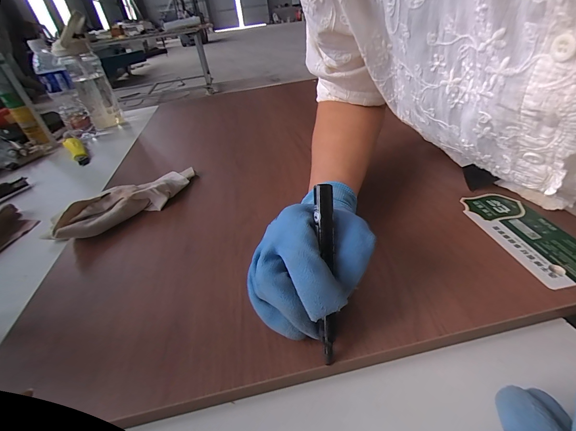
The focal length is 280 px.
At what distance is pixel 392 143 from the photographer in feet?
1.506

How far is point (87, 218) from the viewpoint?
1.203 feet

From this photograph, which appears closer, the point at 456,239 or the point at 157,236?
the point at 456,239

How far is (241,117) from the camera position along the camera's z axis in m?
0.663

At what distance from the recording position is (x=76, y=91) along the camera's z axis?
74.9 cm

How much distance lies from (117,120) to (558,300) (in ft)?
3.340

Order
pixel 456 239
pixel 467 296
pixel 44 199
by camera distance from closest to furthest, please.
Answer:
pixel 467 296 → pixel 456 239 → pixel 44 199

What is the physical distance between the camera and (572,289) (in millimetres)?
232

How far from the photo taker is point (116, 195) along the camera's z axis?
1.259ft

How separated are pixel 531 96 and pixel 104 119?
3.316ft

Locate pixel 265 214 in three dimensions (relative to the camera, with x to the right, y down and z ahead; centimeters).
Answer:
(-2.8, -0.1, 35.9)

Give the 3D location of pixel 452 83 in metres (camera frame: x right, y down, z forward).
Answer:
(0.112, -0.090, 0.190)

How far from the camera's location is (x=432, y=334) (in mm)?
216

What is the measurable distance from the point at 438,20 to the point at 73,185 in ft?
2.318

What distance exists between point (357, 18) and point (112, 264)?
350 mm

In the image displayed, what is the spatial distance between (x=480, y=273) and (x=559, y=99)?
16.9 centimetres

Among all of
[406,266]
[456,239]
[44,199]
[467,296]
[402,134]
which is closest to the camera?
[467,296]

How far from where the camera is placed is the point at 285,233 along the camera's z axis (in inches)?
8.19

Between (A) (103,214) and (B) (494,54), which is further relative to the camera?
(A) (103,214)

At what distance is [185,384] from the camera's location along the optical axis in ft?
0.675

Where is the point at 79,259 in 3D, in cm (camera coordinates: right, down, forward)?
(-25.0, 5.2, 33.6)

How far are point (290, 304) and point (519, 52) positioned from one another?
194mm

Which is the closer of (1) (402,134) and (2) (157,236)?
(2) (157,236)
